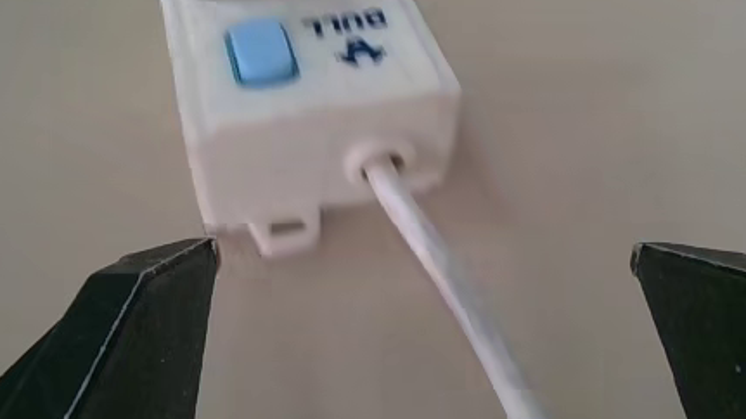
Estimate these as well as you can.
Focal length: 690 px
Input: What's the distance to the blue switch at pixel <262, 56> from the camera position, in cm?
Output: Around 14.7 cm.
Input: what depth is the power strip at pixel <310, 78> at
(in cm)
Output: Around 14.7 cm.
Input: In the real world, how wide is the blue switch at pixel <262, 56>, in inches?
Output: Around 0.5 in.
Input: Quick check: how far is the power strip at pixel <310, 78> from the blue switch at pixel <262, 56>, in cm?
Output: Around 1.1 cm.
